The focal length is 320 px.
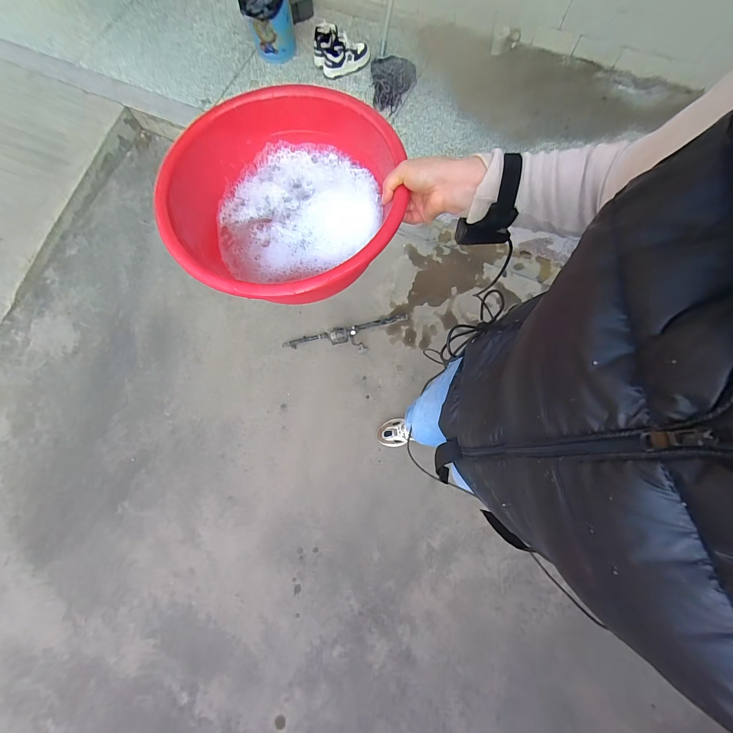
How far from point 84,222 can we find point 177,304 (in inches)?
25.07

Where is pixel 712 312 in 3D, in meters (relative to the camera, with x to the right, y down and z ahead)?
(0.143, -0.022, 0.132)

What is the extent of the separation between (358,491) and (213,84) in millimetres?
1975

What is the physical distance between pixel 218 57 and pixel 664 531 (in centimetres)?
224.4

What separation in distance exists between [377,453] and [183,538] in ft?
2.619

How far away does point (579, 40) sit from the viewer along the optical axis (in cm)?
142.2

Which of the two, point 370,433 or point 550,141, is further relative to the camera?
point 550,141

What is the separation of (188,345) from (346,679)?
1.379 m

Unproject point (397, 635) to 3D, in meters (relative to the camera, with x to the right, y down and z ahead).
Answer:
(0.109, 0.949, 1.132)

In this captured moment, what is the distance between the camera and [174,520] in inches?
48.28

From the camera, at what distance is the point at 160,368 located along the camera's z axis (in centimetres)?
137.1

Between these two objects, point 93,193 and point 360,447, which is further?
point 93,193

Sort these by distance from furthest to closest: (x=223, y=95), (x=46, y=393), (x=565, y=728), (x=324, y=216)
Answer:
(x=223, y=95), (x=46, y=393), (x=565, y=728), (x=324, y=216)

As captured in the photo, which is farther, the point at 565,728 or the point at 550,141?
the point at 550,141

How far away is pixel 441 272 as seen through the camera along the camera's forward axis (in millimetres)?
1436

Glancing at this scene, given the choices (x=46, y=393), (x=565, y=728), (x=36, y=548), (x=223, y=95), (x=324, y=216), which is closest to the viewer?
(x=324, y=216)

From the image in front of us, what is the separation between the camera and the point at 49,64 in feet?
5.249

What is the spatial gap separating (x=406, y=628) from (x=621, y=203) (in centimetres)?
139.5

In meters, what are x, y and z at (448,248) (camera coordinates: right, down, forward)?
(0.368, -0.528, 1.435)

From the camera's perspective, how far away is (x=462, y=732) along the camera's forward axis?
103.1 centimetres

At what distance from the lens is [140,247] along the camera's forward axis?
150.6 centimetres

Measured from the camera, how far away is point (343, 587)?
46.07 inches

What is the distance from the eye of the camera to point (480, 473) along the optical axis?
0.338 m
